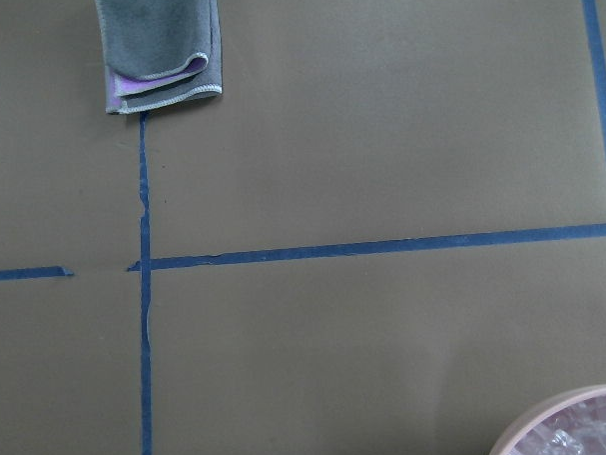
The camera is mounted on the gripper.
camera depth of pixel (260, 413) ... 0.39 m
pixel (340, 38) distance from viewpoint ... 0.42 m
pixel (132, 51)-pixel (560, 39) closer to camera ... Pixel (560, 39)
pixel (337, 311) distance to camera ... 0.39 m
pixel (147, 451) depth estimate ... 0.41 m
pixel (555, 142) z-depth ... 0.37 m
